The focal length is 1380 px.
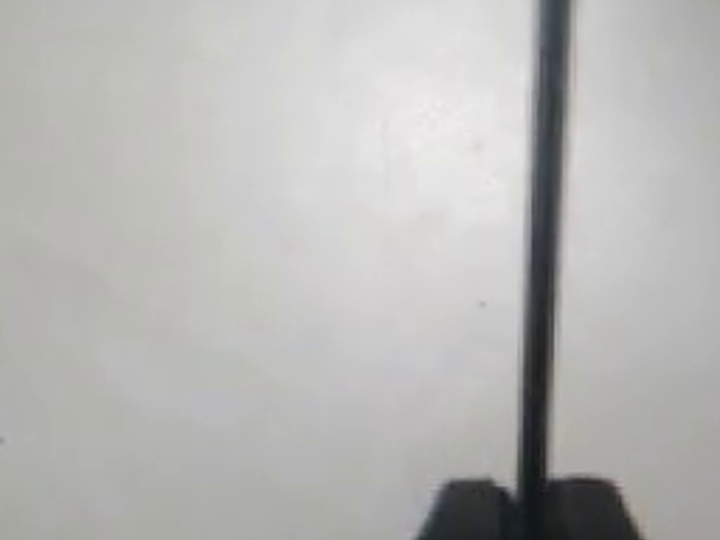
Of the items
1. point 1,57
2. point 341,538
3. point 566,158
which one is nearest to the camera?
point 566,158

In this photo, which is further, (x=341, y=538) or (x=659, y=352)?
(x=341, y=538)

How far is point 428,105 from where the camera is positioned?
341mm

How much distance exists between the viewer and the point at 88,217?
431 millimetres

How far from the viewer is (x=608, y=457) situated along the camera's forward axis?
282 millimetres

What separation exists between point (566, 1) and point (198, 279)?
13.3cm

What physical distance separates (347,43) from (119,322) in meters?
0.107

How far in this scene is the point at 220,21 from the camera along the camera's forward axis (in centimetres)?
40.8

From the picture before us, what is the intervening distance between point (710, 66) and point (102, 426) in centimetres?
20.5

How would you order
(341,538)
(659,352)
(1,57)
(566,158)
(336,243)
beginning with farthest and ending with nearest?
(1,57) → (336,243) → (341,538) → (566,158) → (659,352)

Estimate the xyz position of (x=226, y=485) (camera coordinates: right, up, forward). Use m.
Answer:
(-0.033, -0.054, 0.362)

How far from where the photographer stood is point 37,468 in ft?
1.374

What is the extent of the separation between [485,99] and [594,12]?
3.5 cm

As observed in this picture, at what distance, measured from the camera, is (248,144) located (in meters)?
0.386

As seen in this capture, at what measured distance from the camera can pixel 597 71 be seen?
30.6cm

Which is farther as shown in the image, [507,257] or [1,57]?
[1,57]

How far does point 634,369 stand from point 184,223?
0.160m

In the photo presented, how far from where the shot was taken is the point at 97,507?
39.6 centimetres

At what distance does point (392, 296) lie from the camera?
335 millimetres

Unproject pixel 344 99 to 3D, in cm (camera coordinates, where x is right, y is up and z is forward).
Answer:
(-0.4, 4.4, 36.3)

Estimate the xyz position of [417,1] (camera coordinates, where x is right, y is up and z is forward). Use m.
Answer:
(0.015, 0.069, 0.352)

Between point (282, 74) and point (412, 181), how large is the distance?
0.208ft

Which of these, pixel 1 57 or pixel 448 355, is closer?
pixel 448 355
